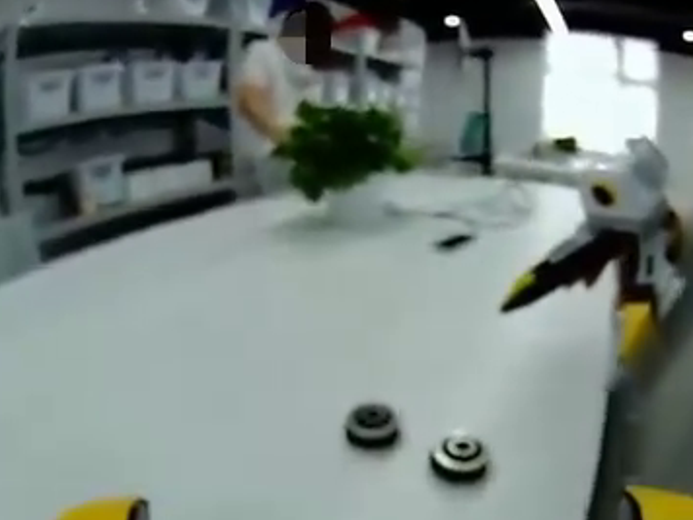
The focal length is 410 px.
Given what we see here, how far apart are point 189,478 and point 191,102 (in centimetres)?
239.2

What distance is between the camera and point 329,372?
40.2 centimetres

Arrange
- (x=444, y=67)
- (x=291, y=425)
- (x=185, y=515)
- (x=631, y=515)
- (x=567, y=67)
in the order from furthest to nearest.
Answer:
(x=444, y=67)
(x=567, y=67)
(x=291, y=425)
(x=185, y=515)
(x=631, y=515)

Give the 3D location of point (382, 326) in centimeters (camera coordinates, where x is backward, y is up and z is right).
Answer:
(-49.5, -8.0, 4.3)

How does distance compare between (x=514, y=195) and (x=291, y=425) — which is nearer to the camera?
(x=291, y=425)

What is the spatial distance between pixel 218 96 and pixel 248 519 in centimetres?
255.8

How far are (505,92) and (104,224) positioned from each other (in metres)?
4.703

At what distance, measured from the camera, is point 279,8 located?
3.298 m

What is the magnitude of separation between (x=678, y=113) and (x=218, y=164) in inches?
194.72

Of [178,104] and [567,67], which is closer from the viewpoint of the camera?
[178,104]

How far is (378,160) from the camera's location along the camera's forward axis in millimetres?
911

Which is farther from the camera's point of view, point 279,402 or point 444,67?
point 444,67

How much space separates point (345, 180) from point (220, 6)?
2.359 m

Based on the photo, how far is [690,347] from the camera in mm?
259

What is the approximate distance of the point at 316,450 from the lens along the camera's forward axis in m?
0.295

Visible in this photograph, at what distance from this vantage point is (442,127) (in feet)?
16.589

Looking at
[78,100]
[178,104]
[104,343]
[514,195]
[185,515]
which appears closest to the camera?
[185,515]

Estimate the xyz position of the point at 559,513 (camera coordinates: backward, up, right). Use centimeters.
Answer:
(-21.2, -16.7, 14.2)

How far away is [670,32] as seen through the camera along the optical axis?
3.276 metres

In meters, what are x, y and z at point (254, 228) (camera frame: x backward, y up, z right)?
(-1.046, 0.082, -0.237)

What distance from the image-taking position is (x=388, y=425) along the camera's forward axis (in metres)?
0.295

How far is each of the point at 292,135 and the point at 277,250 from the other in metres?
0.305

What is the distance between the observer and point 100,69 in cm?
176.3
